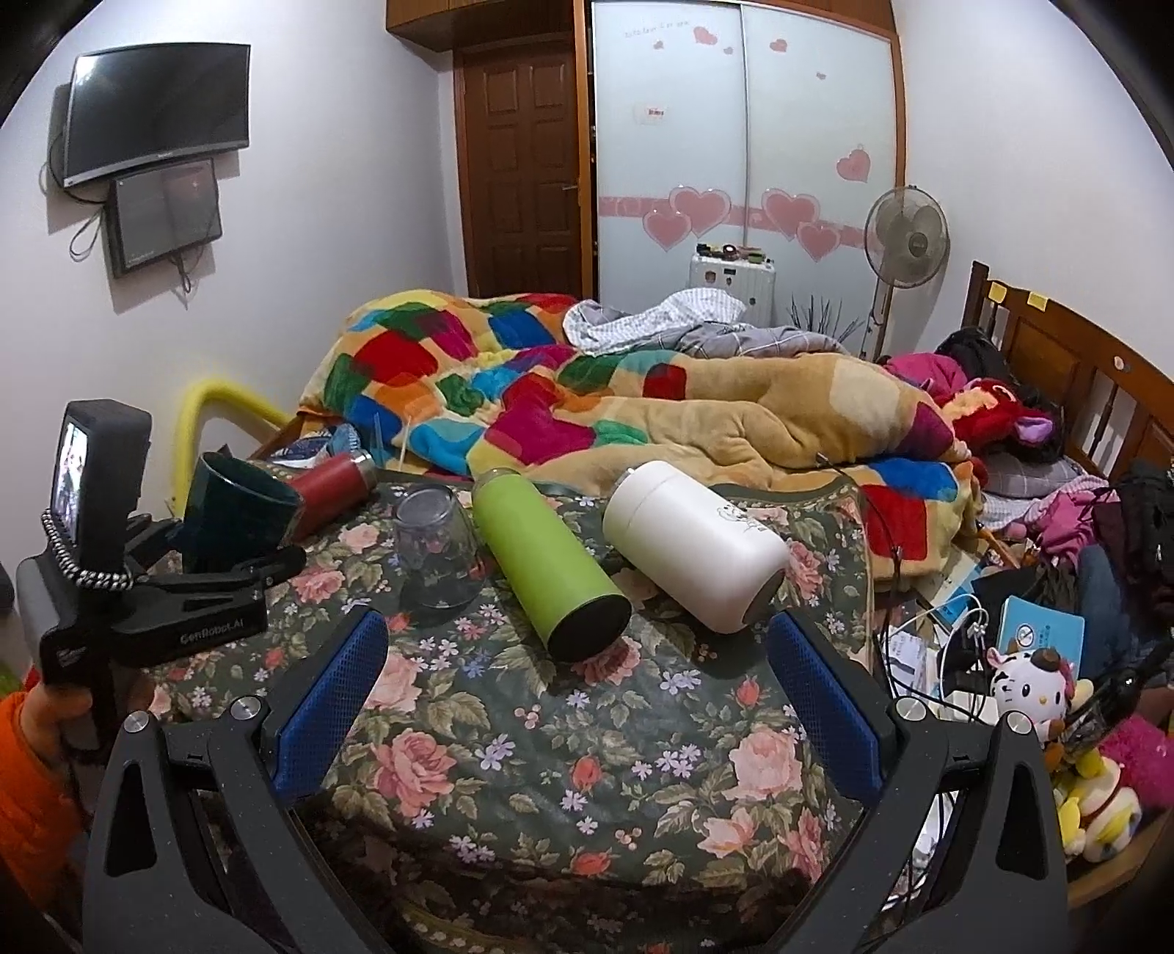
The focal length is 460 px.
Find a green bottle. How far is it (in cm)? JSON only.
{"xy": [547, 562], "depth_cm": 30.7}
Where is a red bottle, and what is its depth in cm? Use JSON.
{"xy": [331, 489], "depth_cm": 42.0}
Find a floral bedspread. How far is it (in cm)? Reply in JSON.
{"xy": [558, 749], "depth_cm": 25.4}
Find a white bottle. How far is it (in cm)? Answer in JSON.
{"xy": [694, 547], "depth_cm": 29.3}
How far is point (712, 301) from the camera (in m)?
0.989
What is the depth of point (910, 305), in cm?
148.9
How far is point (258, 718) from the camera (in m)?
0.064
